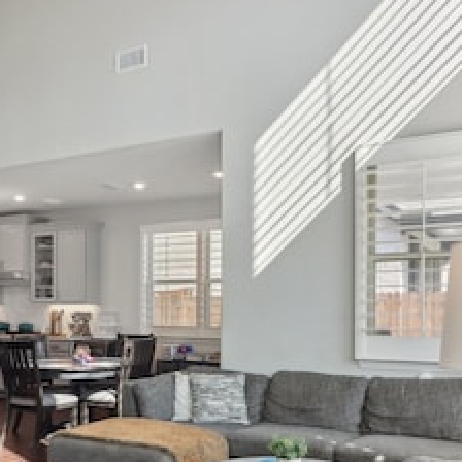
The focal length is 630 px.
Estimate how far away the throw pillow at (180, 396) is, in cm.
474.2
